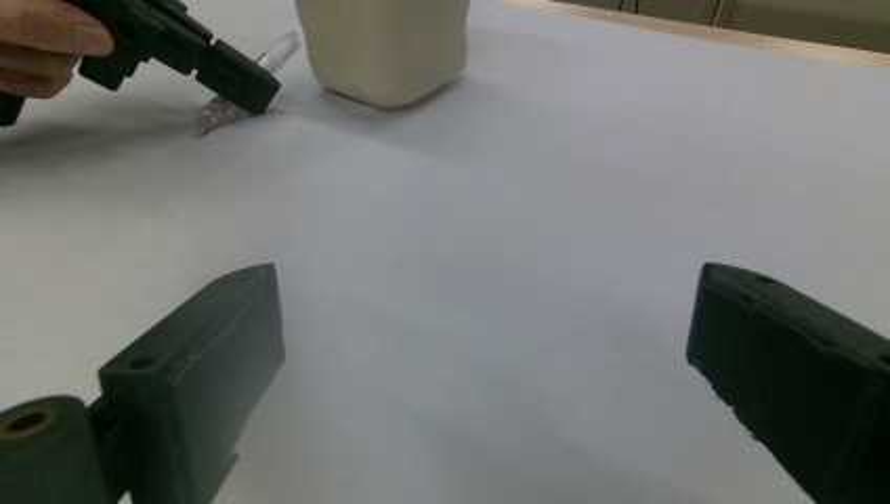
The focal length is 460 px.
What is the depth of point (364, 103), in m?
0.28
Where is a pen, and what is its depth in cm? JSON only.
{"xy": [273, 49], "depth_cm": 32.3}
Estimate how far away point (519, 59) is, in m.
0.32
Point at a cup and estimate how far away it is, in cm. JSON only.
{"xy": [383, 43], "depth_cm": 23.5}
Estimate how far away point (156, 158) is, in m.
0.24
